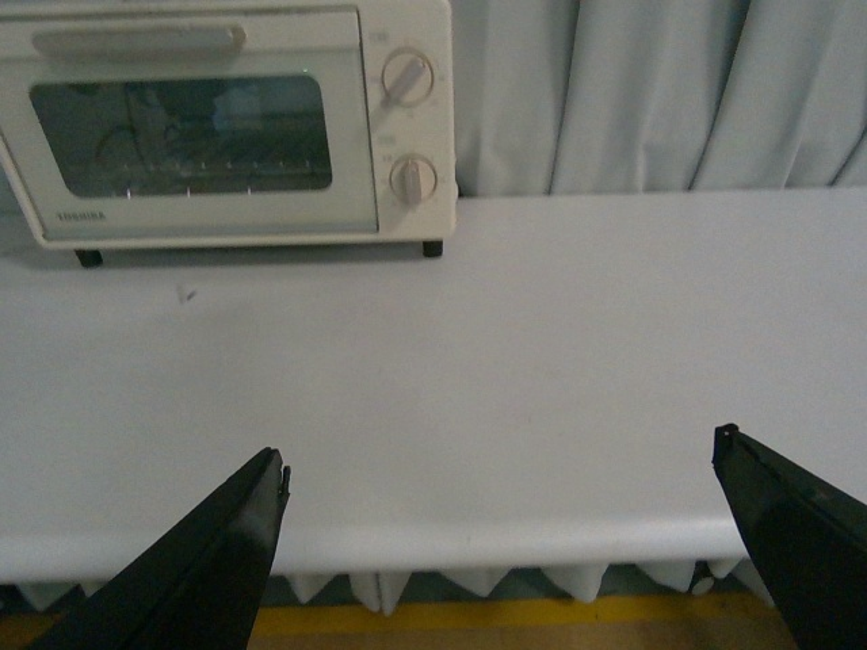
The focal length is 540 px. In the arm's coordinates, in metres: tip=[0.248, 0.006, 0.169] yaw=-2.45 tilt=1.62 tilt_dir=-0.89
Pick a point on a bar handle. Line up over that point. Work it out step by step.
Bar handle: at (137, 38)
Going straight down, the gripper lands: below the image
Gap right in the image ~ -0.227 m
Gap up in the image ~ 0.377 m
Image right, in the arm's axes = (cos(yaw), sin(yaw)) = (cos(-2.45), sin(-2.45)) = (-0.770, -0.638)
Image up, in the arm's axes = (-sin(yaw), cos(yaw)) = (0.638, -0.770)
Move = gap right * image right + gap up * image up = -0.227 * (-0.770, -0.638) + 0.377 * (0.638, -0.770) = (0.415, -0.145) m
New position = tip + move = (0.248, 0.006) + (0.415, -0.145) = (0.663, -0.139) m
Length of the move = sqrt(0.415**2 + (-0.145)**2) = 0.440 m
Lined up before the move (within 0.02 m)? 0.440 >= 0.02, so no
